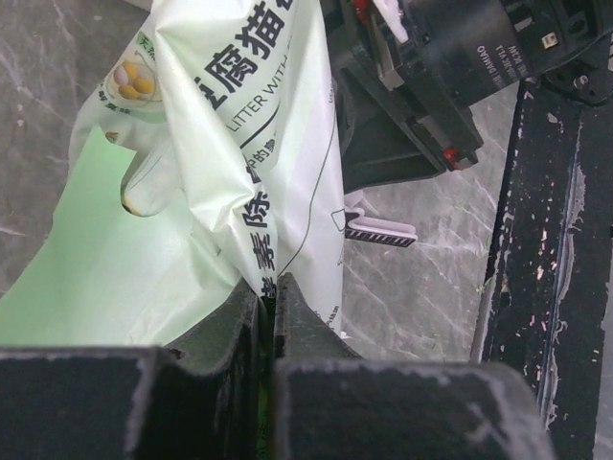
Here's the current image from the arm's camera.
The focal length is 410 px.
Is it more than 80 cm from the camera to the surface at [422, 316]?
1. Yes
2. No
2

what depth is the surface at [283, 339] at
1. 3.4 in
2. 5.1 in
1

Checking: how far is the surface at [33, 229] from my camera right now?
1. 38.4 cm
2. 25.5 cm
2

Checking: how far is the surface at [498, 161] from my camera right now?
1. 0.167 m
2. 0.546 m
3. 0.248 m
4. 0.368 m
4

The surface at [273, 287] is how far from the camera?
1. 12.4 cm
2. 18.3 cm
1

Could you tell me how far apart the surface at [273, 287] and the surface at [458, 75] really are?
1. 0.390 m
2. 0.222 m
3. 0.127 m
3

